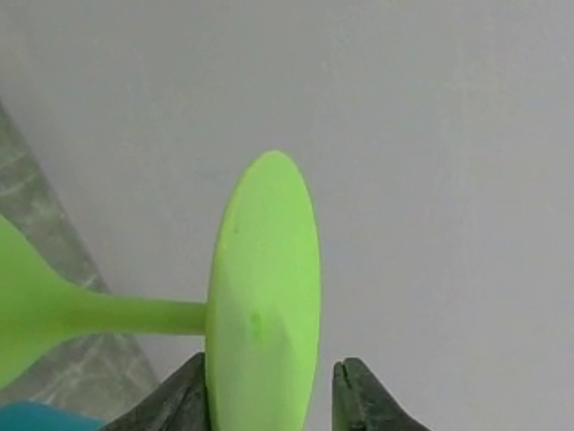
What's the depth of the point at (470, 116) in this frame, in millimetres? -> It's about 369 mm away.
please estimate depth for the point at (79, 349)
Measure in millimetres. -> Estimated at 547 mm.
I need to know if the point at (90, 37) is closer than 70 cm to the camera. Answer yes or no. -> Yes
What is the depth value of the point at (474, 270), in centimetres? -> The point at (474, 270) sits about 43 cm away.
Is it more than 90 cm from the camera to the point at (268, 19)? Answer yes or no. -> No
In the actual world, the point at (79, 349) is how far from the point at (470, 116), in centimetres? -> approx 34 cm
